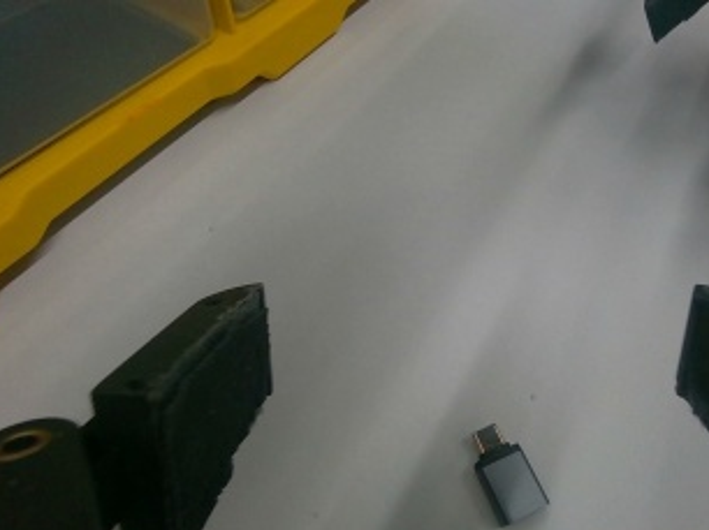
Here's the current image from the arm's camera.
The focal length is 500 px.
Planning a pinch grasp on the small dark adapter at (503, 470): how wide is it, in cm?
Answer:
1.4 cm
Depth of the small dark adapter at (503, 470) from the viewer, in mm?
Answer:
141 mm
